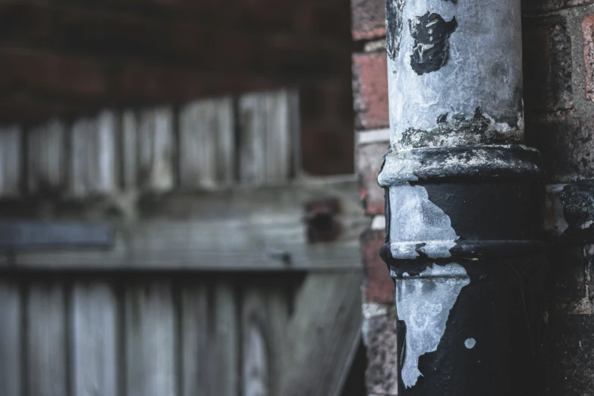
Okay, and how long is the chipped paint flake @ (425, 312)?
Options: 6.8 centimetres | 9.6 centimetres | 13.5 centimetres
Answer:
9.6 centimetres
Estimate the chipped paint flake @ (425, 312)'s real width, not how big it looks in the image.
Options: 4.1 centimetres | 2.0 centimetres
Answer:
4.1 centimetres
